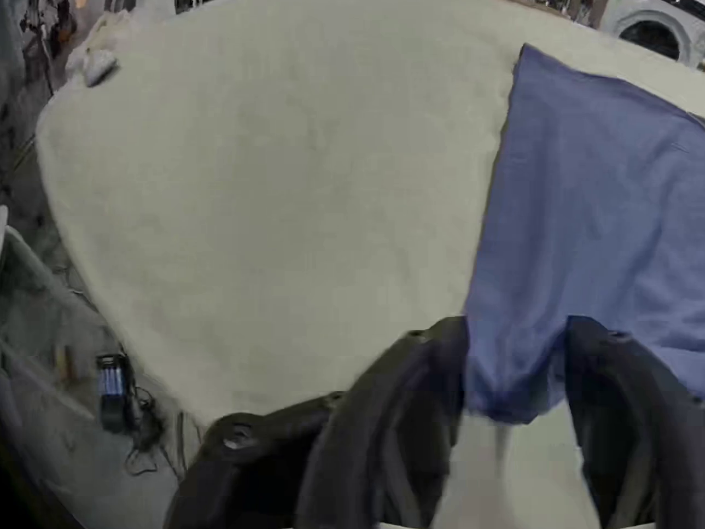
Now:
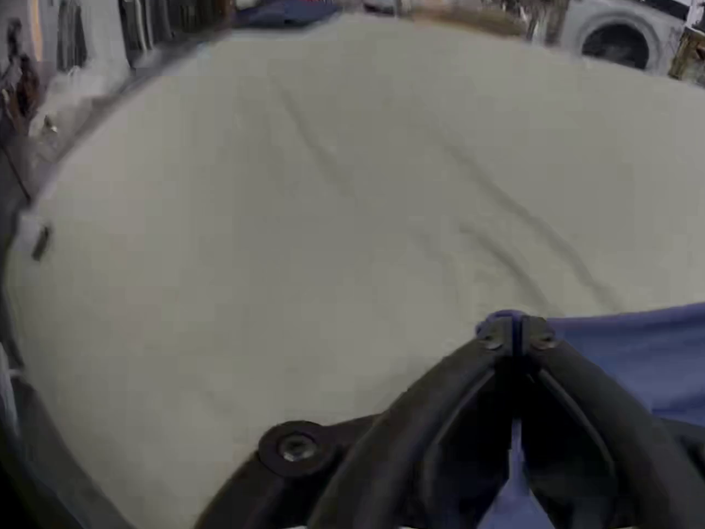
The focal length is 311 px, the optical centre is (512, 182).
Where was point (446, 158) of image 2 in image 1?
[499, 58]
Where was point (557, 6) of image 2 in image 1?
[597, 5]
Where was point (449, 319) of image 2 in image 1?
[496, 130]
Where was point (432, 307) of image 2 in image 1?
[484, 122]
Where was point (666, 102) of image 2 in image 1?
[688, 80]
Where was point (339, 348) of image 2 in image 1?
[401, 130]
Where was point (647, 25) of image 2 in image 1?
[679, 26]
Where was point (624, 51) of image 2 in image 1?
[656, 50]
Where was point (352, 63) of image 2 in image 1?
[420, 2]
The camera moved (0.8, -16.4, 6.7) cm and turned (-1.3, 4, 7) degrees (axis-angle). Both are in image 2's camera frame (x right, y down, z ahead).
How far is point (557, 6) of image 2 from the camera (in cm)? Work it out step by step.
Same point in image 1: (597, 5)
Lens distortion: too large to triangulate
Depth by eye ≈ 138.0 cm
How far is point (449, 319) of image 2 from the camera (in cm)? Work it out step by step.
Same point in image 1: (496, 130)
Lens distortion: too large to triangulate
Depth by eye ≈ 23.2 cm
